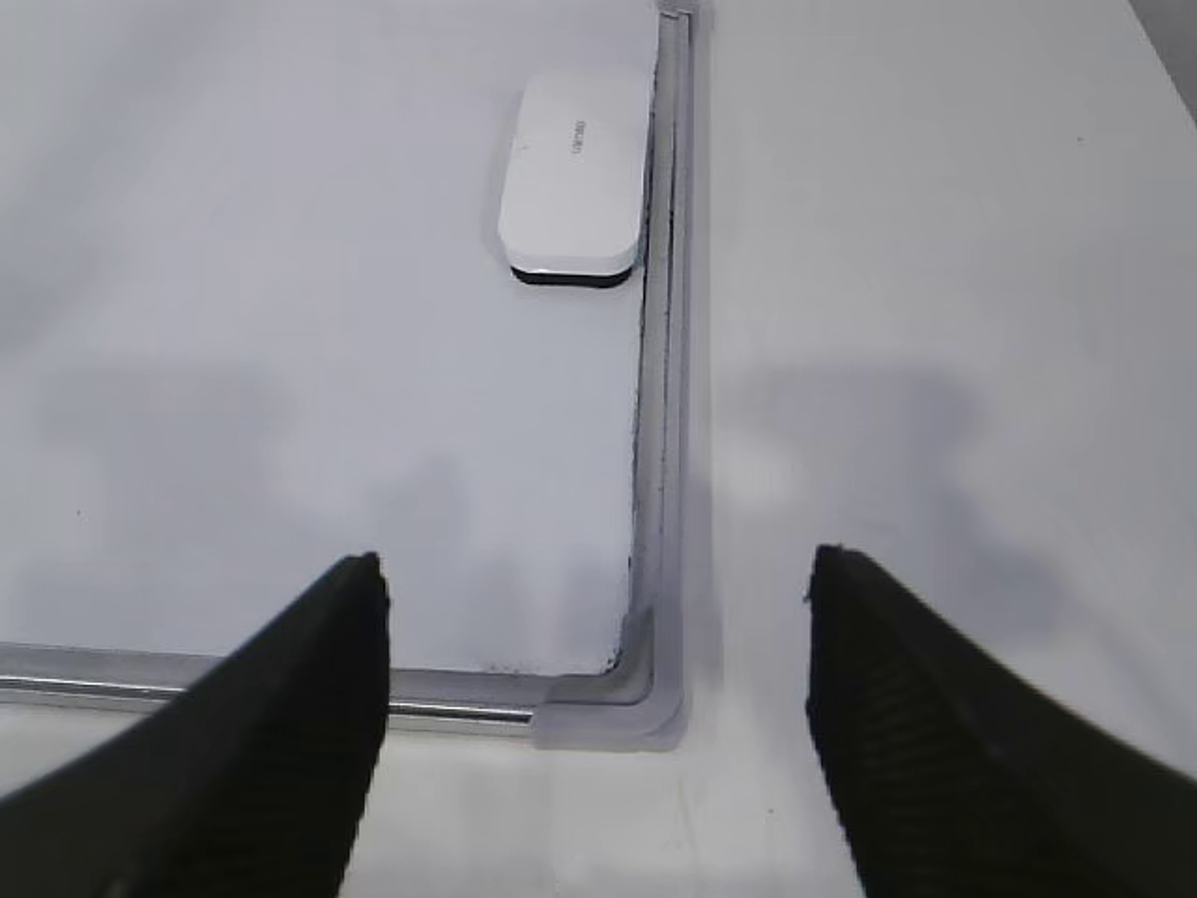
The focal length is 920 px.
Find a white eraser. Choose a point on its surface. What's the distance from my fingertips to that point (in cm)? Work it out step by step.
Where the fingertips would meet: pixel (593, 607), depth ≈ 12.1 cm
White eraser: pixel (571, 216), depth ≈ 41.1 cm
Ahead = object depth - fingertip depth = 41.1 - 12.1 = 29.0 cm
Right of the fingertips ≈ -1.3 cm
Down from the fingertips ≈ -11.4 cm
Distance = sqrt(ahead^2 + right^2 + down^2) = sqrt(29.0^2 + (-1.3)^2 + (-11.4)^2) = 31.2 cm
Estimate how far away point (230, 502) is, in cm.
34.4
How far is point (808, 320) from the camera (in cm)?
39.6
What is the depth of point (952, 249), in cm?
42.0
